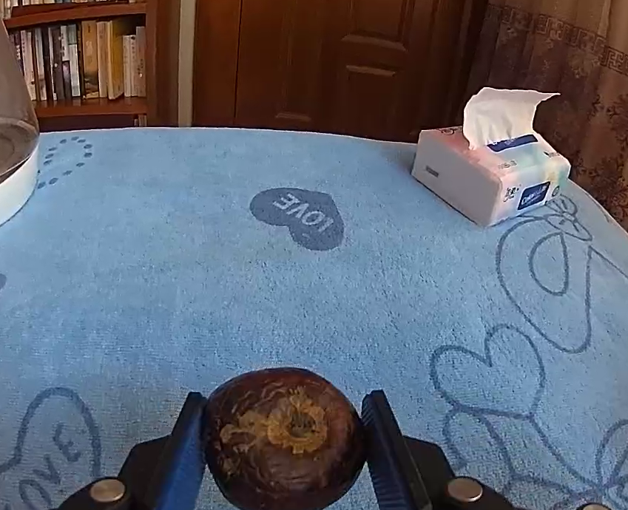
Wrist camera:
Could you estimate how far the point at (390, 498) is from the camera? 8.4 centimeters
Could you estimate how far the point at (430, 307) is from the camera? 25.3 centimeters
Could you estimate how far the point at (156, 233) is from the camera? 27.5 centimeters
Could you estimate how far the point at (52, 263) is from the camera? 23.8 centimeters
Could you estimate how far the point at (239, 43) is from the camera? 118.6 centimeters
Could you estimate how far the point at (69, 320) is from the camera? 20.6 centimeters
